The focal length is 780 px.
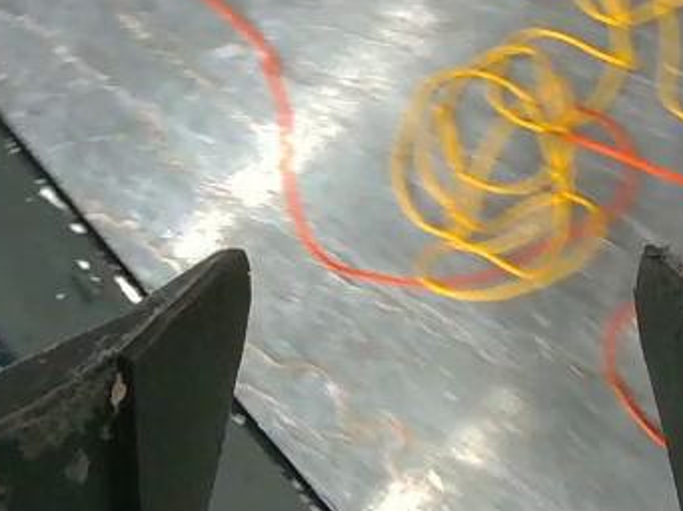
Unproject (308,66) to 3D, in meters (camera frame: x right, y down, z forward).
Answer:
(-0.012, -0.068, 0.282)

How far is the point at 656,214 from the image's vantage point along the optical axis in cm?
25.4

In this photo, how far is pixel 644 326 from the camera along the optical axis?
0.142m

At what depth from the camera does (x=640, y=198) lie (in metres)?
0.255

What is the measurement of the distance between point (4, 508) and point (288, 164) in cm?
22.1

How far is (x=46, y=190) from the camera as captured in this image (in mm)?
316

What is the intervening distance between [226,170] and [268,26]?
0.055m

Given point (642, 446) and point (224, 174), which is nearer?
point (642, 446)

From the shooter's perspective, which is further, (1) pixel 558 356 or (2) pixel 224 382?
(1) pixel 558 356

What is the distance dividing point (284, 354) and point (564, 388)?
0.102 metres

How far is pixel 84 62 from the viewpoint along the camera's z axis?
0.306 meters

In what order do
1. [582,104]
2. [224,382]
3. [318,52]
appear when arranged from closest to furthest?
[224,382] → [582,104] → [318,52]

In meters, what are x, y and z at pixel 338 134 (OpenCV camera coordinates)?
(-0.001, -0.044, 0.282)

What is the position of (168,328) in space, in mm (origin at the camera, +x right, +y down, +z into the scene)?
(-23, 10, 113)

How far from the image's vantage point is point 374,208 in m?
0.281

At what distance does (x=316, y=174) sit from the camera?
286 mm

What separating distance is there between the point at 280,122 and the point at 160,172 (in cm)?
5.1

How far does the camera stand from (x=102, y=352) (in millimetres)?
102

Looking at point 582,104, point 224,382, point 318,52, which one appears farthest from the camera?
point 318,52

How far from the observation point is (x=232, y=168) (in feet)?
0.967

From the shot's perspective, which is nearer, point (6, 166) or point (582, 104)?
point (582, 104)

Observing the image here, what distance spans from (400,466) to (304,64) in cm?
14.9

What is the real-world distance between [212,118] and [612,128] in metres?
0.145
